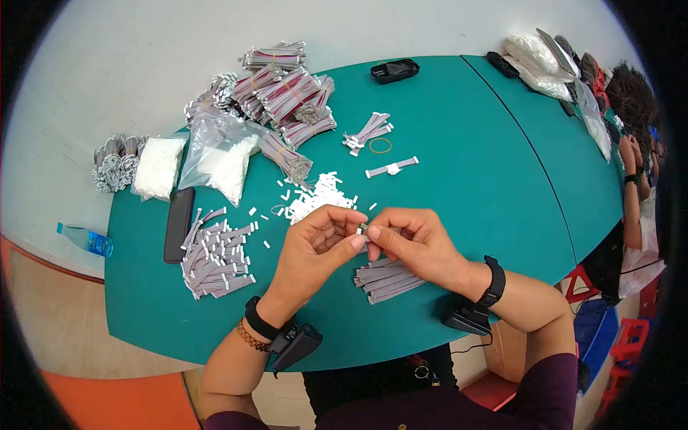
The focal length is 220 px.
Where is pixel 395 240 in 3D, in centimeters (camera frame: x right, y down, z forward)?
(5.9, 3.1, 20.9)

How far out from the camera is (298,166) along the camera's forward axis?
337mm

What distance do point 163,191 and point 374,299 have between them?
1.588 ft

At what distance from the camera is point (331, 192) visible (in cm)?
34.3

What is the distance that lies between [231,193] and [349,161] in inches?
8.50

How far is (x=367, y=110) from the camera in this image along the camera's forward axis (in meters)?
0.391

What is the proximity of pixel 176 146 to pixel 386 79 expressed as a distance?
506 millimetres

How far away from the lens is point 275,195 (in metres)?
0.359

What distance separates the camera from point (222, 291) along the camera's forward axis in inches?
12.05

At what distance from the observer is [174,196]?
1.376 ft

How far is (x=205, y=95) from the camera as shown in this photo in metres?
0.406

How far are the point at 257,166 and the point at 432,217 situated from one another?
0.313 meters

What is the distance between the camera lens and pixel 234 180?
13.91 inches

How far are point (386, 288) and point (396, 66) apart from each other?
45.4 centimetres

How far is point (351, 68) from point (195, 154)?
0.399 metres

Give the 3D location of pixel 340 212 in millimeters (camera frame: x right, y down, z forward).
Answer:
(4, 3, 232)

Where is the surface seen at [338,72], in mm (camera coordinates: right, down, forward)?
(6, -328, 457)

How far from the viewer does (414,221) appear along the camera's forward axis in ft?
0.697
